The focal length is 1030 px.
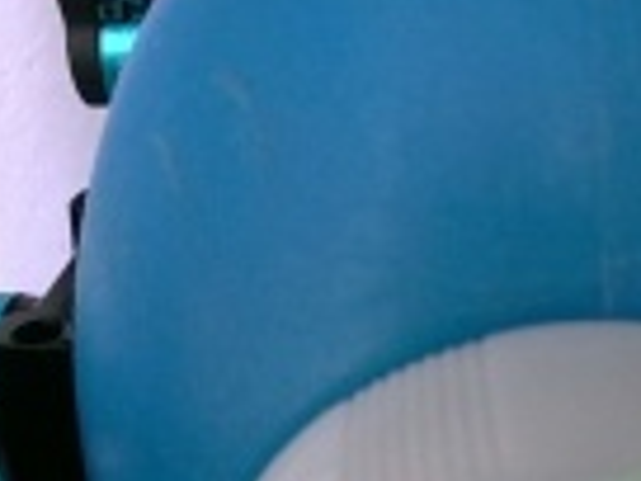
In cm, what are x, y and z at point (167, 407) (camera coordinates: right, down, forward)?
(-1.3, 1.4, 8.6)

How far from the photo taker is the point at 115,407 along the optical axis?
0.090 metres

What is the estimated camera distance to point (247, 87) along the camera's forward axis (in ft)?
0.273

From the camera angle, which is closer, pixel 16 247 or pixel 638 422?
pixel 638 422

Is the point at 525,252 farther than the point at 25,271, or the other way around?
the point at 25,271

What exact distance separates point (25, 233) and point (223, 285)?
0.236m

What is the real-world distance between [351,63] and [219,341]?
0.081 feet

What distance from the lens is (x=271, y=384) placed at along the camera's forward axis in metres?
0.081

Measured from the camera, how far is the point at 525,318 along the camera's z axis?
7.7cm

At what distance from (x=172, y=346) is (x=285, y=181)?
0.017 meters

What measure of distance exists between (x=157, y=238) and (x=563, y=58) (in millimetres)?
36

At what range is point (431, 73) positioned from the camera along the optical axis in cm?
7.8

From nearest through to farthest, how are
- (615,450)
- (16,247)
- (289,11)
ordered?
(615,450)
(289,11)
(16,247)

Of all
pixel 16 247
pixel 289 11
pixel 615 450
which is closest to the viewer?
pixel 615 450

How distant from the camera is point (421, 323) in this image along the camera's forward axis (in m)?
0.077

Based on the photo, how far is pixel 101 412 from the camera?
9.2 centimetres

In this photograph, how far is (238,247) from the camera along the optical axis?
8.2 centimetres

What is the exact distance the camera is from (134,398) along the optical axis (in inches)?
3.49

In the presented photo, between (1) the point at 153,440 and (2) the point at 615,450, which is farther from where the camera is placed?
(1) the point at 153,440

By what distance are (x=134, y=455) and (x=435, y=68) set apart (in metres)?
0.042

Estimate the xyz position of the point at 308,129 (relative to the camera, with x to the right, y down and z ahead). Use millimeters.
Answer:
(-1, -9, 80)

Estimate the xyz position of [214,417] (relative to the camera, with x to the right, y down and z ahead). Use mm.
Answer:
(-8, 14, 83)
